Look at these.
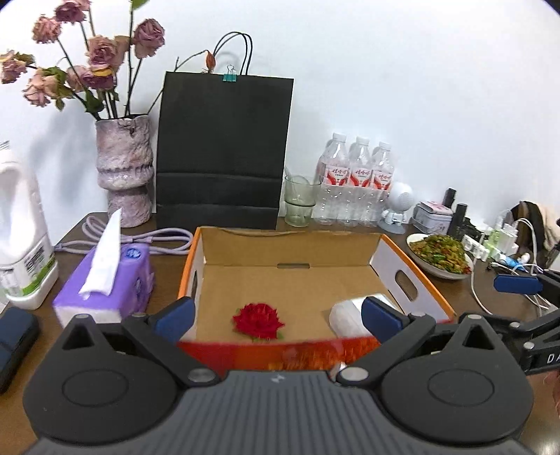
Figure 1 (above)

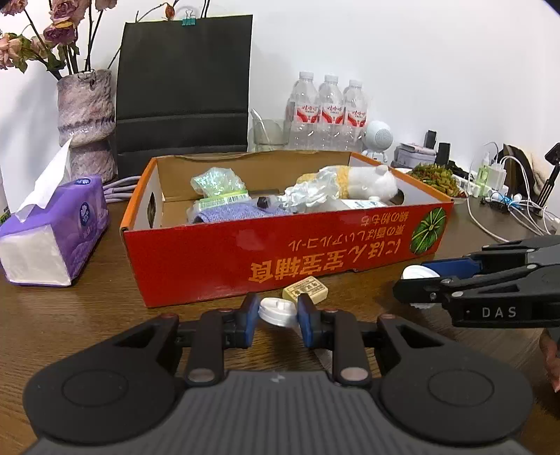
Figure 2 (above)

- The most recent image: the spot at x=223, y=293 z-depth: 203 mm.
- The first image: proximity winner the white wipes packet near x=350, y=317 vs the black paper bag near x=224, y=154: The white wipes packet.
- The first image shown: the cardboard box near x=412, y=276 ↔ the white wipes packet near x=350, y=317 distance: 143 mm.
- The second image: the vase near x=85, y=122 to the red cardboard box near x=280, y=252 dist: 464 mm.
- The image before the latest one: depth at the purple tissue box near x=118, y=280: 259 mm.
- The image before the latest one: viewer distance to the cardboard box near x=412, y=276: 370 mm.
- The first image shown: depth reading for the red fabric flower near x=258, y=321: 313 mm.
